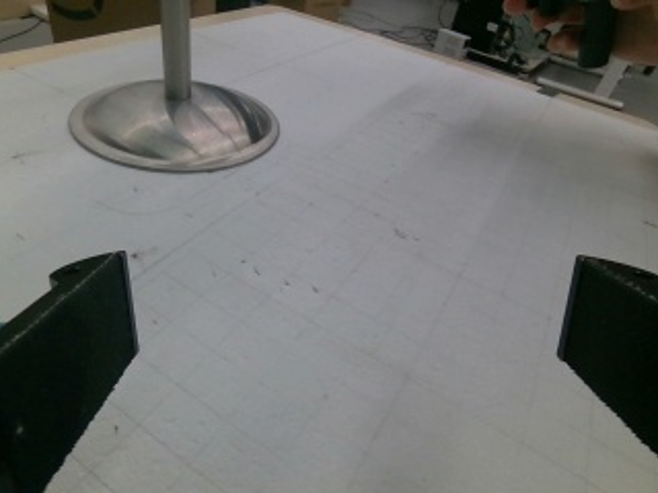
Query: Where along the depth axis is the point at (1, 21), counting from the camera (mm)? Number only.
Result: 2047
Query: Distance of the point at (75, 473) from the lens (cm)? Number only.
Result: 13.2
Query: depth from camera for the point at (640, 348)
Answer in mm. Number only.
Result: 76
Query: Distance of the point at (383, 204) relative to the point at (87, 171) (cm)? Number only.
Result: 18.4
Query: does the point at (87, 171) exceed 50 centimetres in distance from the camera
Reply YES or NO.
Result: NO
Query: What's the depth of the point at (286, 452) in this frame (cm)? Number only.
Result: 15.2
